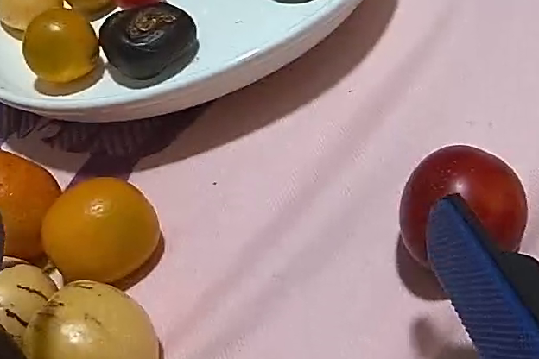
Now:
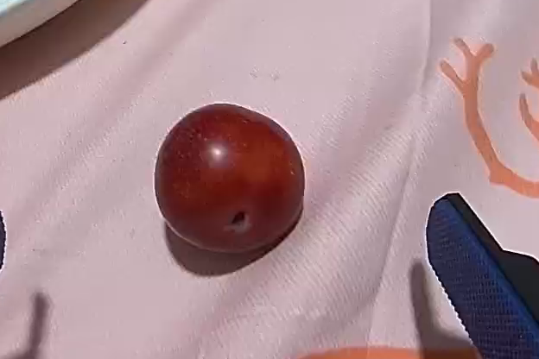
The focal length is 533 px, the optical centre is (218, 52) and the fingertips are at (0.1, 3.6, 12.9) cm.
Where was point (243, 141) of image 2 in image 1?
[483, 177]
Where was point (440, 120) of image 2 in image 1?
out of view
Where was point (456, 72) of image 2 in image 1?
out of view
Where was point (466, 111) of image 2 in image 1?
out of view
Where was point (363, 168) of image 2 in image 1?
out of view
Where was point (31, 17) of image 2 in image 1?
[266, 65]
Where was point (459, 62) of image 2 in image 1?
out of view
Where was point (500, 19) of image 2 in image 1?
out of view
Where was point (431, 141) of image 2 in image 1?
out of view
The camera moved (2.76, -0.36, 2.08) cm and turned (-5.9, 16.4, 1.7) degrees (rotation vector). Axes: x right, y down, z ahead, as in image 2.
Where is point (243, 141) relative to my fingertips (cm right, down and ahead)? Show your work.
In image 1: (483, 177)
Lens distortion: too large to triangulate
Depth by eye ≈ 12.7 cm
Right of the camera = (x − centre x) × depth / focal length = (243 − 218) × 12.7 / 533 = 0.6 cm
Down from the camera = (y − centre y) × depth / focal length = (141 − 52) × 12.7 / 533 = 2.1 cm
Offset = (right, down, depth) − fingertips = (0.6, 2.1, 12.7) − (0.1, 3.6, 12.9) = (0.5, -1.5, -0.2) cm
Would closing now pinch that exact spot? maybe
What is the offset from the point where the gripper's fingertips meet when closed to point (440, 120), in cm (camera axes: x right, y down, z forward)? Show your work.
In image 1: out of view, so can't triangulate
Depth by eye ≈ 14.5 cm
Right of the camera ≈ 6.5 cm
Down from the camera ≈ 2.0 cm
Offset = (right, down, depth) − fingertips = (6.5, 2.0, 14.5) − (0.1, 3.6, 12.9) = (6.4, -1.6, 1.6) cm
Would closing now pinch that exact spot? no
